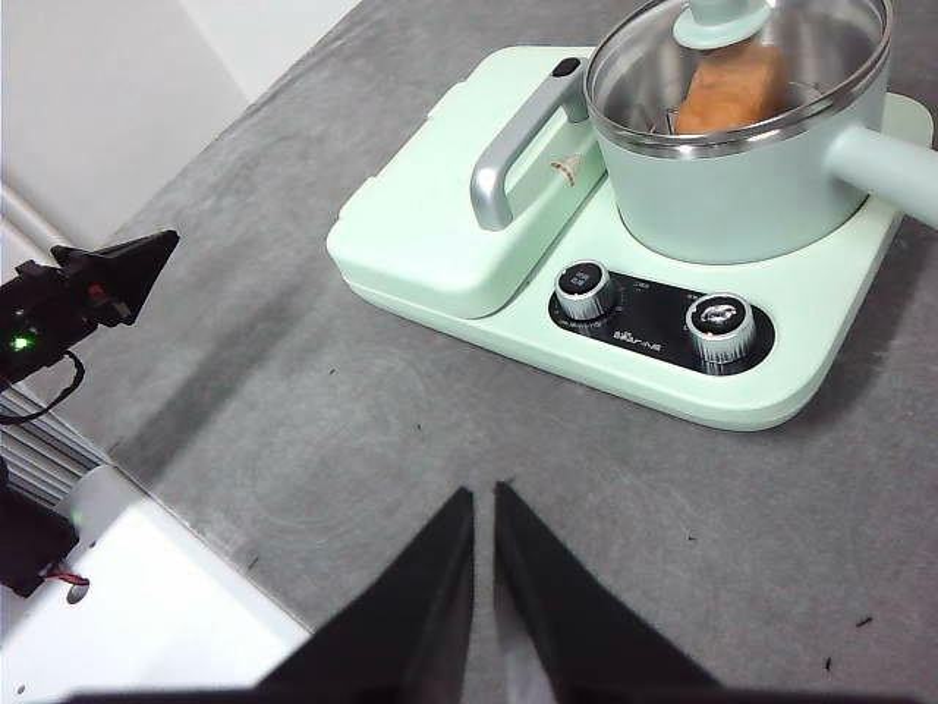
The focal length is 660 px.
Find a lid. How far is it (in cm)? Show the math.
Location: (831, 43)
Opposite edges: (586, 79), (874, 79)
Size in the image = 874 − 586 = 288 px
Actual size ≈ 14.9 cm
Distance = focal length × actual size ÷ size in the image = 660 × 14.9 ÷ 288 = 34.1 cm
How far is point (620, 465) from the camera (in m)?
0.397
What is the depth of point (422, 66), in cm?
80.8
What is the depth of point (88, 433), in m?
0.613
